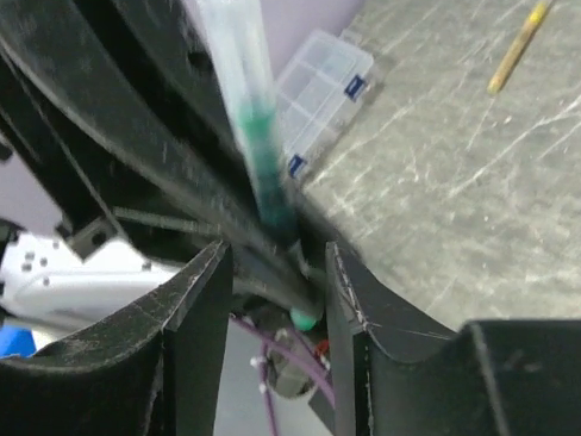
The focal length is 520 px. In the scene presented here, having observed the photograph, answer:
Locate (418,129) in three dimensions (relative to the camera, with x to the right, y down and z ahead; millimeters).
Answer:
(141, -98, 560)

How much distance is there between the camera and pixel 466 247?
47.1 cm

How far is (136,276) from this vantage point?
44.3cm

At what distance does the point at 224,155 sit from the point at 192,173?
12mm

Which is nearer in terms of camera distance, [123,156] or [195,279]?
[195,279]

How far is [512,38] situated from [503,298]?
0.273 m

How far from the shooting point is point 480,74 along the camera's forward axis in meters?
0.532

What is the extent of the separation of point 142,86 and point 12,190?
0.537m

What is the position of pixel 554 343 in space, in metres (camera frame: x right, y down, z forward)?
(0.018, 0.008, 0.035)

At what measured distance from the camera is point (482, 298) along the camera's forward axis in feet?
1.453

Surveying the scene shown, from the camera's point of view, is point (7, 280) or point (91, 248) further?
point (7, 280)

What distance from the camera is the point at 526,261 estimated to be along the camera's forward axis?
0.430 metres

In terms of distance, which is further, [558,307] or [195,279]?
[558,307]

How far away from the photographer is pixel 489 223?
0.464 metres

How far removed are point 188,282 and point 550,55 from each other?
493mm

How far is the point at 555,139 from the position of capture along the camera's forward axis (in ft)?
1.476

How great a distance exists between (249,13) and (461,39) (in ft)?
1.771

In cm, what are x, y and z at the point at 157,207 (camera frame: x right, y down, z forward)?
(-4.4, -0.4, 17.2)

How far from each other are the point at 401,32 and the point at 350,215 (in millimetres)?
247

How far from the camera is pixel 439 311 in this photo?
466 millimetres

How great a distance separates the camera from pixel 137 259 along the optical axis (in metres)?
0.450

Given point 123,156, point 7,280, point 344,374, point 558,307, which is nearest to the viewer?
point 344,374

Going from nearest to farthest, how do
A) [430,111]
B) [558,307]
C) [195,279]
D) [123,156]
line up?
[195,279]
[123,156]
[558,307]
[430,111]
